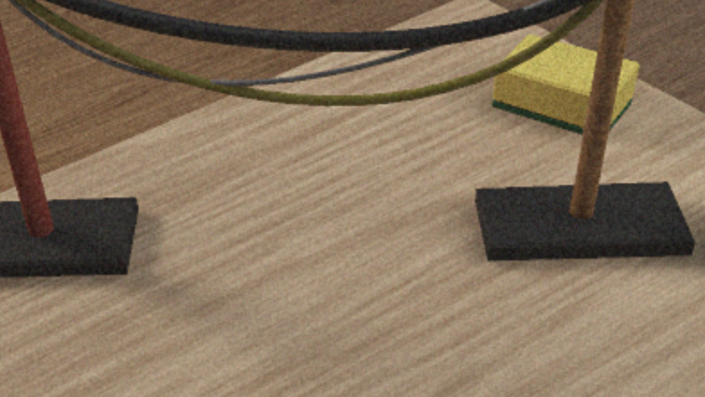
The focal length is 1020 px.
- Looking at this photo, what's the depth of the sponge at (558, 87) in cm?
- 76.5 cm
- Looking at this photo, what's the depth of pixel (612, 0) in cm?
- 58.5 cm
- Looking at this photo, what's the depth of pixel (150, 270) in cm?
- 66.7 cm
